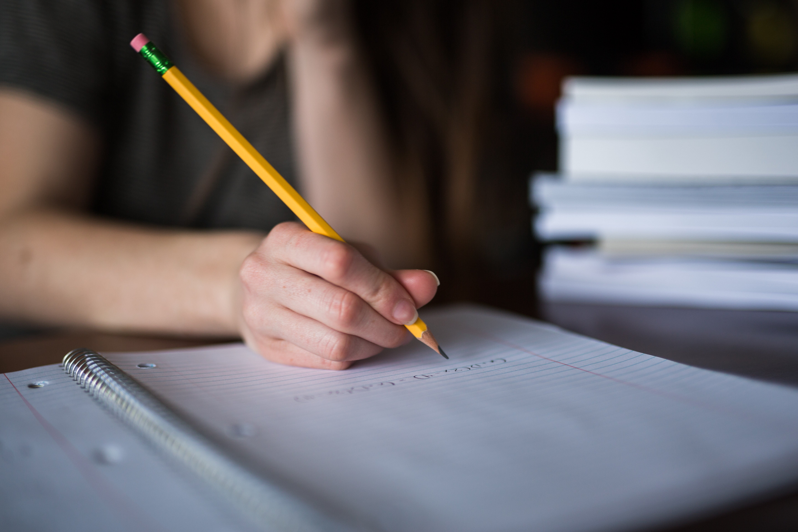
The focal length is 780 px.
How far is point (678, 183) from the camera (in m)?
0.409
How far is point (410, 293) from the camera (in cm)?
29.7
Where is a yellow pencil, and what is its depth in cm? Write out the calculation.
Pixel: (252, 155)
Endpoints: (135, 38), (446, 356)
Size in the image = √((446 - 135)² + (356 - 38)²) = 445 px
Actual size ≈ 17.5 cm
Depth = focal length × actual size / size in the image = 780 × 17.5 / 445 = 30.7 cm
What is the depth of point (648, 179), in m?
0.420
